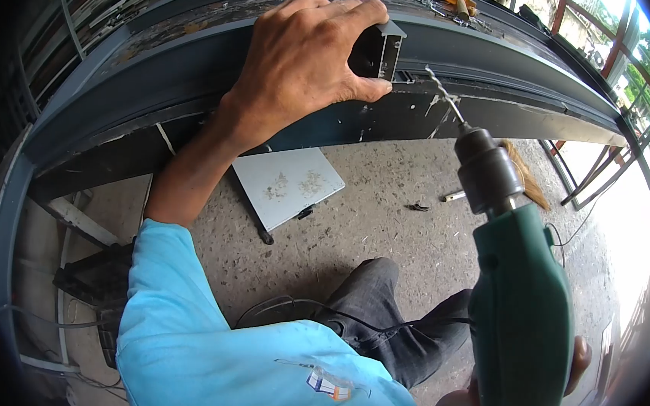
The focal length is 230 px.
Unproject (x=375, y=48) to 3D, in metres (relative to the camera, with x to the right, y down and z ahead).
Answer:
(0.046, -0.140, 0.175)

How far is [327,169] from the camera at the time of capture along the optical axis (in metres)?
1.016

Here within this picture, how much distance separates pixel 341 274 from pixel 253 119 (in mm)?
784

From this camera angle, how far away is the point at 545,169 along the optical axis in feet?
3.630

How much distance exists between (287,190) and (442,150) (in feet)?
2.745

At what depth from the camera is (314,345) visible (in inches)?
15.00

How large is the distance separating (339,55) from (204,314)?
255 millimetres

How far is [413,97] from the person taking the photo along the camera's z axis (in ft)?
0.677

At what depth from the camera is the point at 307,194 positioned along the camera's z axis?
3.163ft

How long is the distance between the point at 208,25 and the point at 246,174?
2.396 feet

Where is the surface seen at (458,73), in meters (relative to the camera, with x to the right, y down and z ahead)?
(0.147, -0.141, 0.197)

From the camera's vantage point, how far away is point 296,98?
0.139 metres

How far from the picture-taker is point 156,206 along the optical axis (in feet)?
0.699

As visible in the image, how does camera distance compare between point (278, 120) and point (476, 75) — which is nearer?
point (278, 120)

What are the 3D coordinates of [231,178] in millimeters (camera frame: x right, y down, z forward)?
(-438, -110, 1029)

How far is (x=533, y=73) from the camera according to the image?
0.210 m

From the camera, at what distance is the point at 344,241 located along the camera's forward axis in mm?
917

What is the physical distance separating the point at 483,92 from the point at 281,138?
23.6 cm

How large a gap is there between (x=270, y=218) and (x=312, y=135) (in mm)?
724
